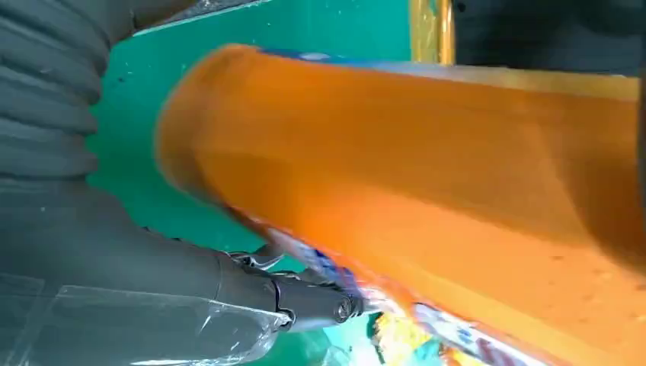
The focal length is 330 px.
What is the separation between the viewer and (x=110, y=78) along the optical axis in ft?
0.57

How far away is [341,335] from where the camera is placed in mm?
368

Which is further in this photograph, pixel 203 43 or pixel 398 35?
pixel 398 35

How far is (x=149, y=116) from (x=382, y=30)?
18.2cm

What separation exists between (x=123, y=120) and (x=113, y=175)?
33mm

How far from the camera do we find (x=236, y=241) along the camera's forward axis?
253 mm

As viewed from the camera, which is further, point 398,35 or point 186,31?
point 398,35

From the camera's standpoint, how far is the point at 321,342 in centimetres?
35.3

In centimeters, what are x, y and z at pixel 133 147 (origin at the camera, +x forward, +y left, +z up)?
(19.1, 11.1, 2.2)

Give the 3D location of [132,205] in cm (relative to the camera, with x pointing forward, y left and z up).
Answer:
(20.2, 11.8, -1.2)

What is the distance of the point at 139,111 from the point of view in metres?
0.19

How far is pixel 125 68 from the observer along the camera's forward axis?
176 mm

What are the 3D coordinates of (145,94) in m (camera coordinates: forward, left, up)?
(0.185, 0.100, 0.051)

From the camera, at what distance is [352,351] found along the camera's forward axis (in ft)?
1.28

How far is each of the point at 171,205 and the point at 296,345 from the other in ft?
0.67

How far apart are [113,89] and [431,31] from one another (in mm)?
248

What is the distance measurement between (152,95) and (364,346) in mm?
362

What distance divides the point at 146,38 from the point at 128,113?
42 mm

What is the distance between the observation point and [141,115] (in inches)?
7.39

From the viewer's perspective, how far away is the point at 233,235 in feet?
0.82
